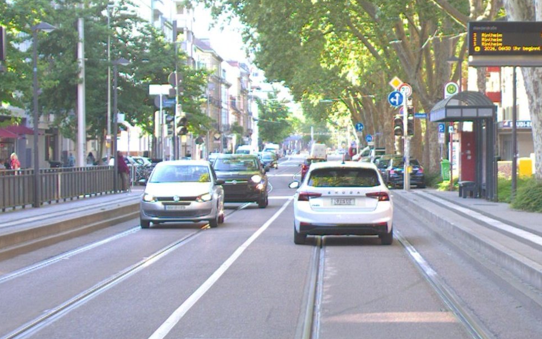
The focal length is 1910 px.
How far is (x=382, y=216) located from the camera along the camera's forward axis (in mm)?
31835

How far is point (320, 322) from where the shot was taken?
17.7 metres

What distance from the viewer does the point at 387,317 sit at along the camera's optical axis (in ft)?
59.7

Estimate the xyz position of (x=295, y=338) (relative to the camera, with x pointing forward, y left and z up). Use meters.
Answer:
(16.08, -0.20, -1.41)

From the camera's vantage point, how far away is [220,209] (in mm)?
41296

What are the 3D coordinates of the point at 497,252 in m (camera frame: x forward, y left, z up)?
(26.50, -3.14, -1.15)

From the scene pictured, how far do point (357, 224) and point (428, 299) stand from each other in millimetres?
11429

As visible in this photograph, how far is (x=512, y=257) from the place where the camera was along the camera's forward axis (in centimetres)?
2432

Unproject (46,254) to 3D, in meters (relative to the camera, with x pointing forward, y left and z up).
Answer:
(29.34, 3.42, -1.29)

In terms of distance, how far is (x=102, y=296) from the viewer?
21025mm

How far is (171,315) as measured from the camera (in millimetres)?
18174

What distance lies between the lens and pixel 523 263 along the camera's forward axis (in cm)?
2278

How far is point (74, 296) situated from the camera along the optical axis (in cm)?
2091
